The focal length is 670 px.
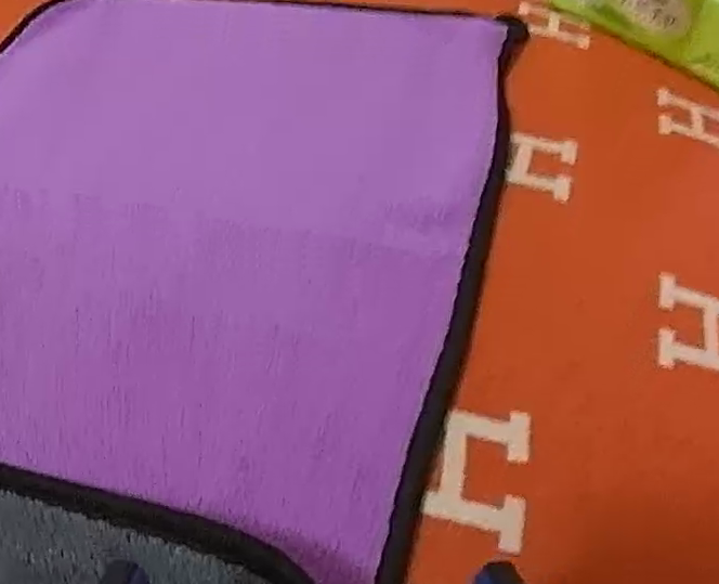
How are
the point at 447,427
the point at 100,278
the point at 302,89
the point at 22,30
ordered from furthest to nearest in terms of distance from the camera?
1. the point at 22,30
2. the point at 302,89
3. the point at 100,278
4. the point at 447,427

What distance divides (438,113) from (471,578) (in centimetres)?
20.1

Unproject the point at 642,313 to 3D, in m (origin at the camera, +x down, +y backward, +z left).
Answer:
(0.005, -0.230, -0.105)

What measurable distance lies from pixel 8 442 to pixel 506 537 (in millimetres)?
156

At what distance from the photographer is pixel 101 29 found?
1.140ft

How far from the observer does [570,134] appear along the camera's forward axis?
297 millimetres

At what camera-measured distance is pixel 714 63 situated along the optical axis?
13.02 inches

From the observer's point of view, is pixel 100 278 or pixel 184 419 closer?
pixel 184 419

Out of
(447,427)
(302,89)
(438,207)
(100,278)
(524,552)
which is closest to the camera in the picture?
(524,552)

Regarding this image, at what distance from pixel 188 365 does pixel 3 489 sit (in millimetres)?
70

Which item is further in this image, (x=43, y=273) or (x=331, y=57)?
(x=331, y=57)

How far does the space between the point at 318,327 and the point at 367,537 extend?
72 mm

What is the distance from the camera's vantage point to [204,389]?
19.9 cm

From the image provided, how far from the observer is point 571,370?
21.3 centimetres

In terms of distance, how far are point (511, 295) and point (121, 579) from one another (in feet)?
0.559

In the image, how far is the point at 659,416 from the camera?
7.97 inches

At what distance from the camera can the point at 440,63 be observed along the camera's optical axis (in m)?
0.319

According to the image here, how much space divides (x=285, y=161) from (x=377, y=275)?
0.071m

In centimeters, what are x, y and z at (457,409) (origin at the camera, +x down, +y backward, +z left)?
(3.6, -20.2, -3.1)

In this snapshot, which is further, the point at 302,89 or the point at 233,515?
the point at 302,89

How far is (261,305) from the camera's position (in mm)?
221

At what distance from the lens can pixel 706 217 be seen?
26.8 cm

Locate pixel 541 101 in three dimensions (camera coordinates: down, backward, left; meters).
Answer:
(-0.097, -0.314, -0.091)
